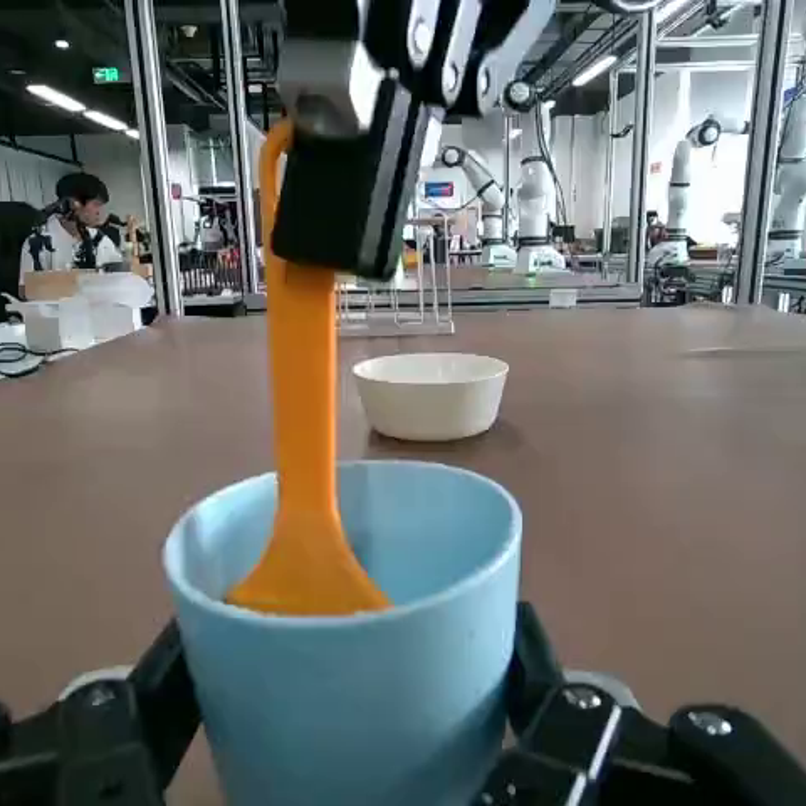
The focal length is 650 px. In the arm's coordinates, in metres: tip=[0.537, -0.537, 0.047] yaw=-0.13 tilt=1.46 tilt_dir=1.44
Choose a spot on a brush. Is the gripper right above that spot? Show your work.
Brush: pixel (298, 422)
Where the gripper would land: (373, 799)
Gap right in the image ≈ -0.008 m
Gap up in the image ≈ -0.021 m, ignoring height (the point only appears above the landing spot because of the viewpoint)
Image right, in the arm's axes = (cos(yaw), sin(yaw)) = (cos(-0.13), sin(-0.13)) = (0.992, -0.130)
Image up, in the arm's axes = (-sin(yaw), cos(yaw)) = (0.130, 0.992)
Move = gap right · image right + gap up · image up = -0.008 · (0.992, -0.130) + (-0.021) · (0.130, 0.992) = (-0.011, -0.020) m
Goal = tip + move = (0.537, -0.537) + (-0.011, -0.020) = (0.526, -0.557) m
Distance to move = √((-0.011)² + (-0.020)²) = 0.023 m
Lined up (within 0.02 m)? 0.023 ≥ 0.02, so no
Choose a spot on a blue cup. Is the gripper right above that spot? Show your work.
Blue cup: pixel (346, 630)
Where the gripper would land: (373, 799)
Gap right in the image ≈ 0.003 m
Gap up in the image ≈ -0.051 m, ignoring height (the point only appears above the landing spot because of the viewpoint)
Image right, in the arm's axes = (cos(yaw), sin(yaw)) = (cos(-0.13), sin(-0.13)) = (0.992, -0.130)
Image up, in the arm's axes = (-sin(yaw), cos(yaw)) = (0.130, 0.992)
Move = gap right · image right + gap up · image up = 0.003 · (0.992, -0.130) + (-0.051) · (0.130, 0.992) = (-0.004, -0.051) m
Goal = tip + move = (0.537, -0.537) + (-0.004, -0.051) = (0.533, -0.588) m
Distance to move = √((-0.004)² + (-0.051)²) = 0.051 m
Lined up (within 0.02 m)? 0.051 ≥ 0.02, so no
